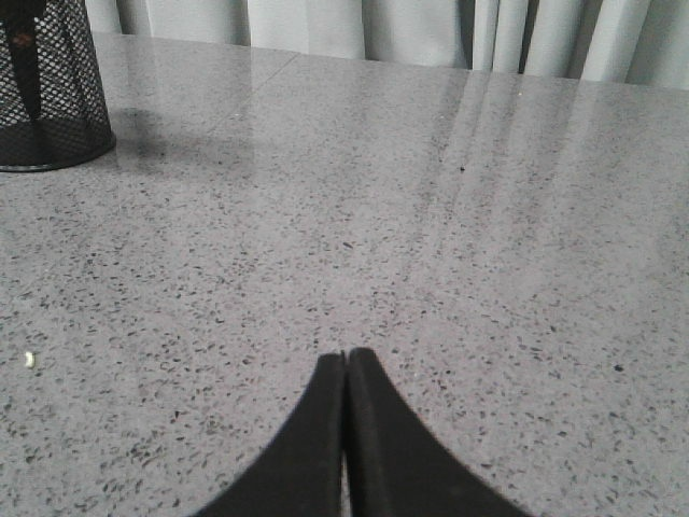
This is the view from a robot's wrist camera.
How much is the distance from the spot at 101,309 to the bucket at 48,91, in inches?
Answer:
7
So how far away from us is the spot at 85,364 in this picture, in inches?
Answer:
7
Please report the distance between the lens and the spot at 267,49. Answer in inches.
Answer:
23
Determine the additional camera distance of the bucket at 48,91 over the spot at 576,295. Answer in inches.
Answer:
3
